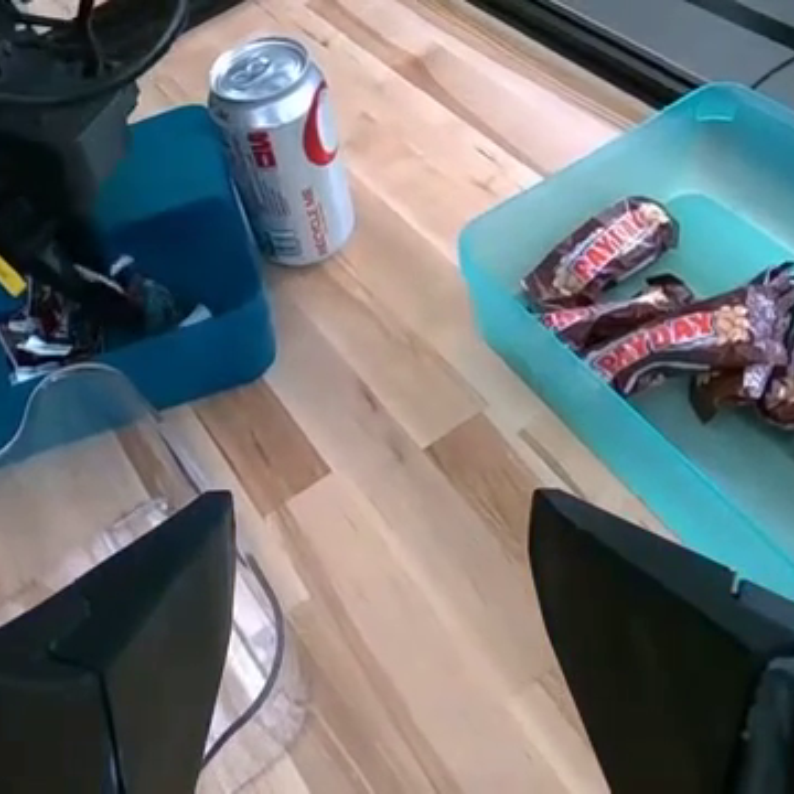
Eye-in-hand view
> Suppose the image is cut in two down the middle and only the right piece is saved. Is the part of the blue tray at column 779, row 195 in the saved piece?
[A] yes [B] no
[A] yes
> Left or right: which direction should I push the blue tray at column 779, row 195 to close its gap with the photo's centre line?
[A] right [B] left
[B] left
